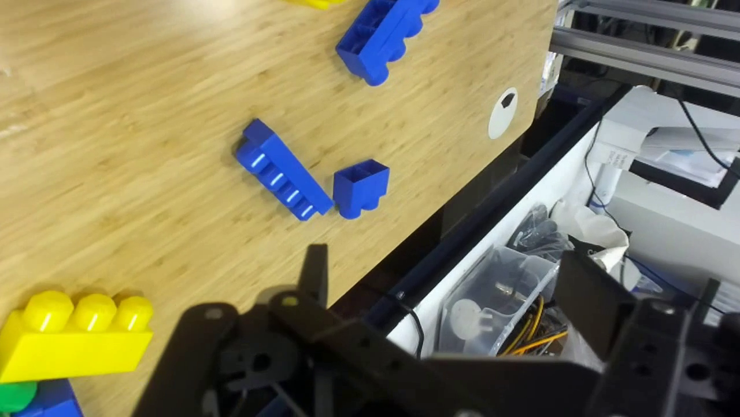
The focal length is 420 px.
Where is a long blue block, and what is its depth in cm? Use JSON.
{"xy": [266, 157], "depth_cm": 37.2}
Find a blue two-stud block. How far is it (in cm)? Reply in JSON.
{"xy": [361, 180], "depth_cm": 49.3}
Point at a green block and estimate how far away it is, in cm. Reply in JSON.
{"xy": [21, 394], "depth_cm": 30.4}
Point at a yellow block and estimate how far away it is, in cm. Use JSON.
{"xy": [62, 340], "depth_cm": 31.1}
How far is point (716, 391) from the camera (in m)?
0.113
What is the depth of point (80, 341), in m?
0.321
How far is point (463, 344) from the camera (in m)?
0.869
